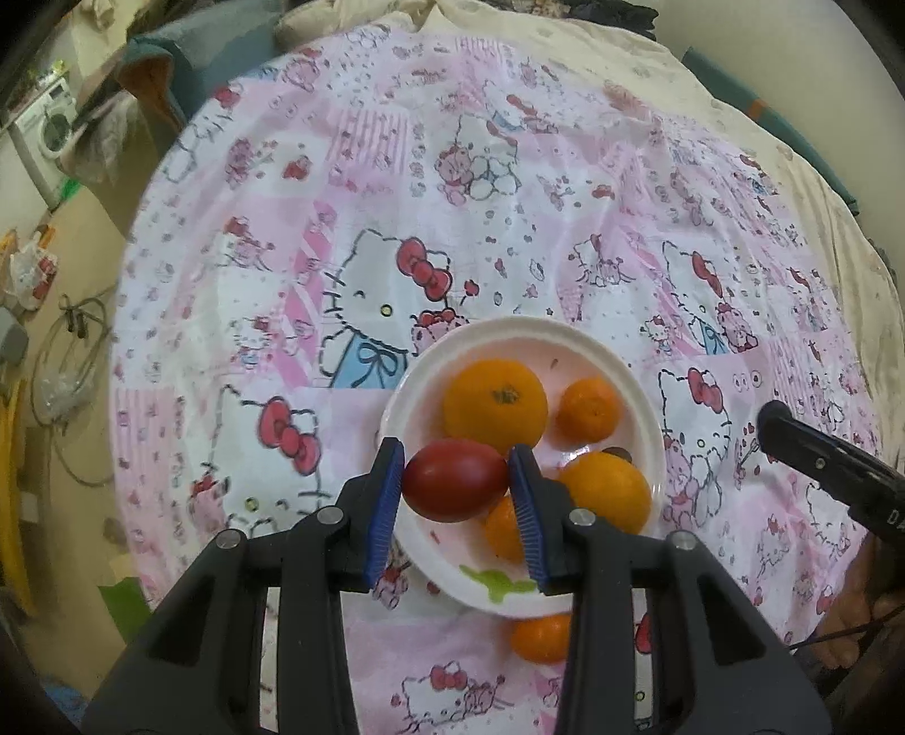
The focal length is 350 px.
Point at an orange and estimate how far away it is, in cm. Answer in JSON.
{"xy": [495, 404], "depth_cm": 18.4}
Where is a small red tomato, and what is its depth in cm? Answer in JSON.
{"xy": [457, 478], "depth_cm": 10.7}
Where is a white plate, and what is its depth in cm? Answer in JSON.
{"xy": [560, 353], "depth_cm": 24.8}
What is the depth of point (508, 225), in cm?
27.9
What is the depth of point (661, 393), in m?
0.247
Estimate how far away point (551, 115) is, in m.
0.398
